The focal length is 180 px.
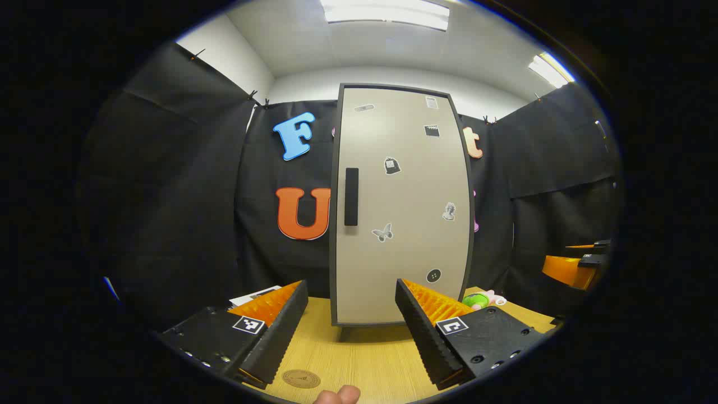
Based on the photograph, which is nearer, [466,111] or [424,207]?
[424,207]

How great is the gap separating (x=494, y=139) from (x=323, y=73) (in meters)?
1.75

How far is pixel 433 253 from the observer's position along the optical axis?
404 millimetres

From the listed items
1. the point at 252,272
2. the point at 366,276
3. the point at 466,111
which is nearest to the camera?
the point at 366,276

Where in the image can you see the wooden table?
(359, 359)

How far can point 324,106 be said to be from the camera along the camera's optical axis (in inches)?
38.80

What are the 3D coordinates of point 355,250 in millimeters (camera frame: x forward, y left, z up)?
(401, 4, -123)

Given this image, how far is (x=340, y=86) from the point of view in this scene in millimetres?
458

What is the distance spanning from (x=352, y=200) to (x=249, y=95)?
1085 millimetres

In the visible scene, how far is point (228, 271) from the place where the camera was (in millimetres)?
707

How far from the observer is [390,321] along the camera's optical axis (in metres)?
0.39

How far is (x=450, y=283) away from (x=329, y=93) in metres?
1.73

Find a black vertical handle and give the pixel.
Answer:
[351, 196]

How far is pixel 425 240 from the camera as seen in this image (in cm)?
40.6

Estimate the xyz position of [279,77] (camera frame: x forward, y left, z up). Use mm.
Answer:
(1397, 872, 1612)

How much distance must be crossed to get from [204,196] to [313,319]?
0.80m

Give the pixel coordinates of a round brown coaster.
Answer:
(300,379)

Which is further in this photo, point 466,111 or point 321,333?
point 466,111

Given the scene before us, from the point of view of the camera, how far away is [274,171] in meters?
0.90

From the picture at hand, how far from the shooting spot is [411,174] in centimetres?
42.1

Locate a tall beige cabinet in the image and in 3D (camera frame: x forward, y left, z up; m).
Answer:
(401, 202), at (0.415, -0.106, 0.004)
